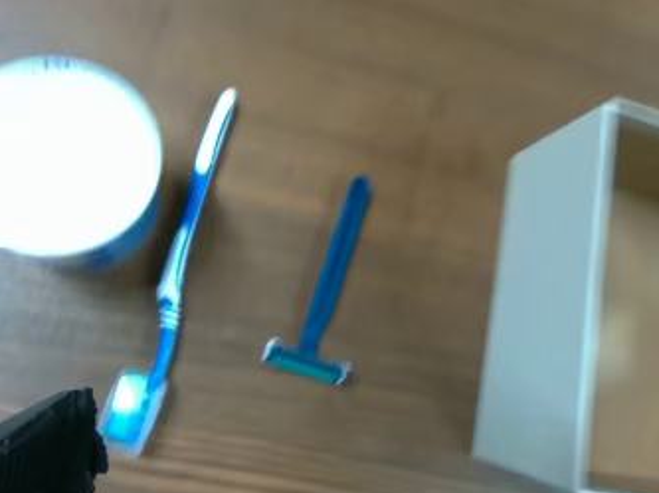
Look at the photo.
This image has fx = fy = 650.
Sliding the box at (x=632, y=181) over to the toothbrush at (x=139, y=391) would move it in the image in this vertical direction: down.
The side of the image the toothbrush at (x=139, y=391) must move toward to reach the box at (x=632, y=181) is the right.
